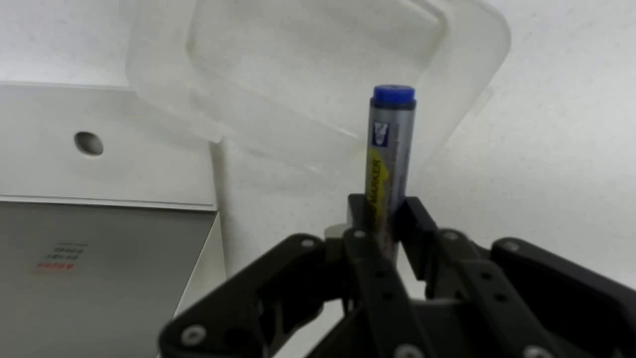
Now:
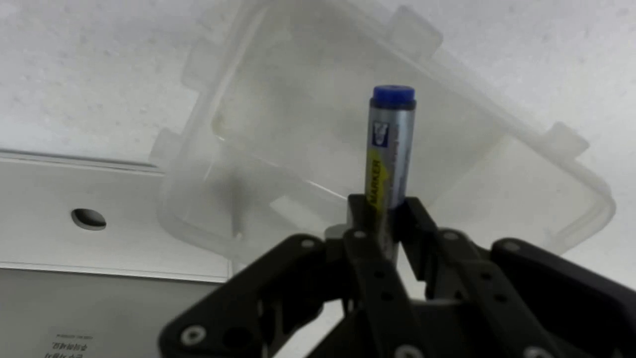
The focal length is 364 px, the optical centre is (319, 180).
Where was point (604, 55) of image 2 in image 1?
out of view
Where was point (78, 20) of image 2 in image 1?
out of view
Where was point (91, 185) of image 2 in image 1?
[88, 106]
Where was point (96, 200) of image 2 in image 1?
[94, 122]
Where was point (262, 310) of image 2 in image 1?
on the gripper
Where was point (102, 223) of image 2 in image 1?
[100, 151]
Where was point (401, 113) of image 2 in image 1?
moved
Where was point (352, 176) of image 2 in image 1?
[313, 94]
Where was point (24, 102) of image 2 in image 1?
[38, 40]
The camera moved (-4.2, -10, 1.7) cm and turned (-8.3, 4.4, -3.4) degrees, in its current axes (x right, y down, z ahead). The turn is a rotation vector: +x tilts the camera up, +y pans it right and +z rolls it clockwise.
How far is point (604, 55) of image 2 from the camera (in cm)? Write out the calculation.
Match in image 1: out of view, so can't triangulate
Estimated depth ≈ 19.6 cm
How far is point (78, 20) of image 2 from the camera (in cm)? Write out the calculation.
Match in image 1: out of view, so can't triangulate
Estimated depth ≈ 17.9 cm
